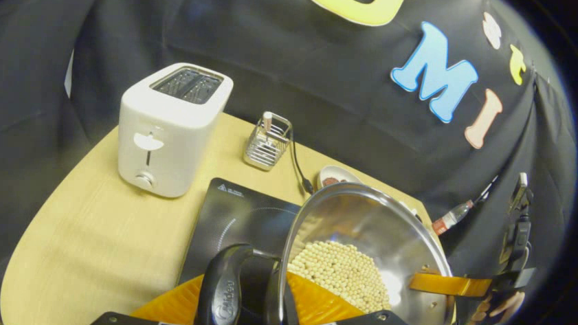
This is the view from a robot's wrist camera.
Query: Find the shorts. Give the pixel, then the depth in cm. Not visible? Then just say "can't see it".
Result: can't see it
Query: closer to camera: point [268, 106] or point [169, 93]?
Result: point [169, 93]
